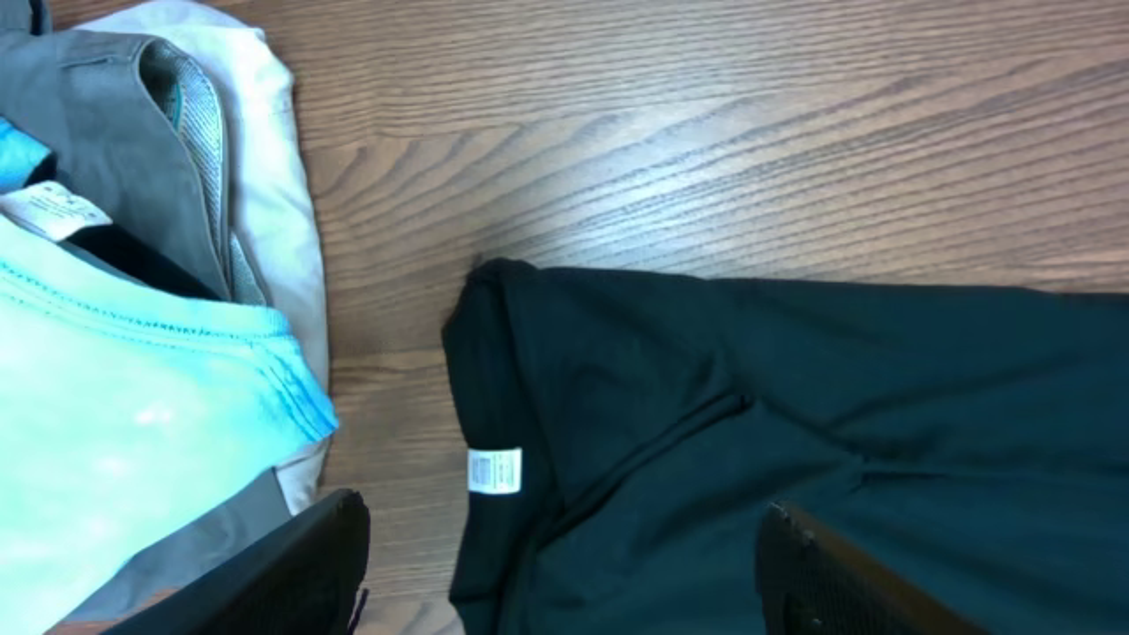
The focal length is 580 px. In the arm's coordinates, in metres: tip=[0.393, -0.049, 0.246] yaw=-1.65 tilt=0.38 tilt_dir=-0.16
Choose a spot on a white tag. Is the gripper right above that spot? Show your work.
White tag: pixel (491, 466)
Where the gripper would land: (549, 343)
Error right in the image ~ -0.035 m
Error up in the image ~ -0.075 m
Image right, in the arm's axes = (cos(yaw), sin(yaw)) = (cos(-1.65), sin(-1.65)) = (-0.079, -0.997)
Image up, in the arm's axes = (-sin(yaw), cos(yaw)) = (0.997, -0.079)
Move = error right * image right + error up * image up = -0.035 * (-0.079, -0.997) + (-0.075) * (0.997, -0.079) = (-0.072, 0.041) m
Target = tip + move = (0.393, -0.049) + (-0.072, 0.041) = (0.321, -0.008) m
Length of the move = sqrt((-0.072)**2 + 0.041**2) = 0.083 m
Lined up (within 0.02 m)? 0.083 >= 0.02, so no
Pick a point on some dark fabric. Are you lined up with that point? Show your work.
Dark fabric: pixel (911, 408)
Where the gripper would land: (549, 343)
Error right in the image ~ 0.225 m
Error up in the image ~ -0.039 m
Image right, in the arm's axes = (cos(yaw), sin(yaw)) = (cos(-1.65), sin(-1.65)) = (-0.079, -0.997)
Image up, in the arm's axes = (-sin(yaw), cos(yaw)) = (0.997, -0.079)
Move = error right * image right + error up * image up = 0.225 * (-0.079, -0.997) + (-0.039) * (0.997, -0.079) = (-0.057, -0.221) m
Target = tip + move = (0.393, -0.049) + (-0.057, -0.221) = (0.336, -0.270) m
Length of the move = sqrt((-0.057)**2 + (-0.221)**2) = 0.228 m
Lined up (within 0.02 m)? 0.228 >= 0.02, so no
